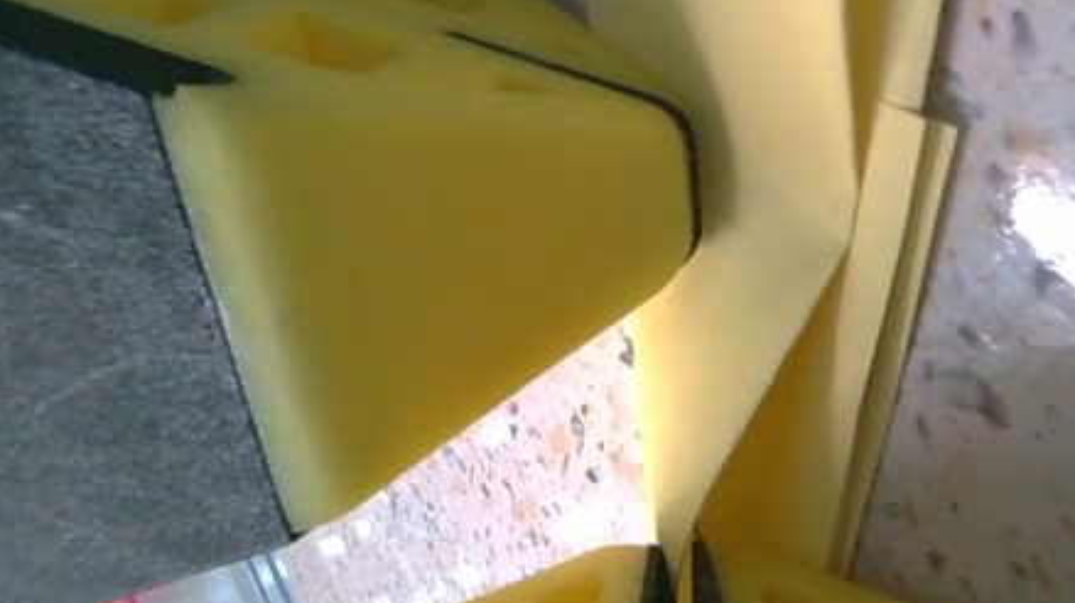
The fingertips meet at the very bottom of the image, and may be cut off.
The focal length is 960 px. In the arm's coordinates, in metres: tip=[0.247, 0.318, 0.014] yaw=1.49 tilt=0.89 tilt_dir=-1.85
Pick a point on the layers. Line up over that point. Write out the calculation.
Layers: at (786, 8)
Where the gripper would land: (687, 590)
Offset right in the picture ~ 0.010 m
Offset up in the picture ~ 0.056 m
Picture right, in the arm's axes = (cos(yaw), sin(yaw)) = (cos(1.49), sin(1.49)) = (0.081, 0.997)
Picture up, in the arm's axes = (-sin(yaw), cos(yaw)) = (-0.997, 0.081)
Move = offset right * picture right + offset up * picture up = 0.010 * (0.081, 0.997) + 0.056 * (-0.997, 0.081) = (-0.055, 0.015) m
Goal = tip + move = (0.247, 0.318) + (-0.055, 0.015) = (0.192, 0.333) m
Distance to move = sqrt((-0.055)**2 + 0.015**2) = 0.057 m
Lined up already (within 0.02 m)? 0.057 >= 0.02, so no
